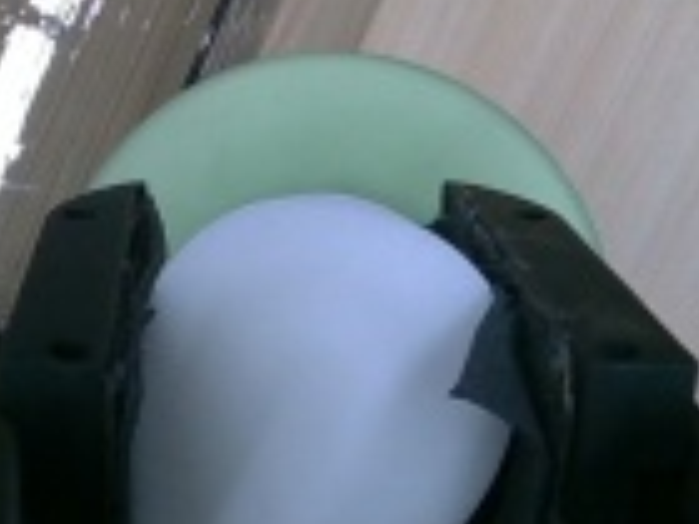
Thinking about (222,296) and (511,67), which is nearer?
(222,296)

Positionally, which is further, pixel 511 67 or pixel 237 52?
pixel 511 67

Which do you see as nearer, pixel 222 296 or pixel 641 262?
pixel 222 296

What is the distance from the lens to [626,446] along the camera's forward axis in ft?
0.27

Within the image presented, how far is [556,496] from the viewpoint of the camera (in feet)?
0.27

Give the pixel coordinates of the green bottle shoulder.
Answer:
[342, 112]

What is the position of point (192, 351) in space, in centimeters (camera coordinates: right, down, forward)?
(-1.5, 0.8, 9.9)

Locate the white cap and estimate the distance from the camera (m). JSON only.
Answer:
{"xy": [302, 446], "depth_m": 0.091}

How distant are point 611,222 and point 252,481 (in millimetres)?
305

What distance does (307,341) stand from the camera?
3.73 inches

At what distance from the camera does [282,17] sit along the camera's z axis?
0.38 m

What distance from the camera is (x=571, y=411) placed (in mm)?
81

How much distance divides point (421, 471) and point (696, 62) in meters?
0.32

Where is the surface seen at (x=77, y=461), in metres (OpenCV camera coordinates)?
(-0.020, 0.014, 0.076)

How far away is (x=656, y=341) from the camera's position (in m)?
0.08

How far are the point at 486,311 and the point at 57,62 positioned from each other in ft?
1.04

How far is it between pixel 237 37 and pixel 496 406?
259 millimetres

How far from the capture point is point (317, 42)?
382 millimetres

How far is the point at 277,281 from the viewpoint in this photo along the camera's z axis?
3.93 inches
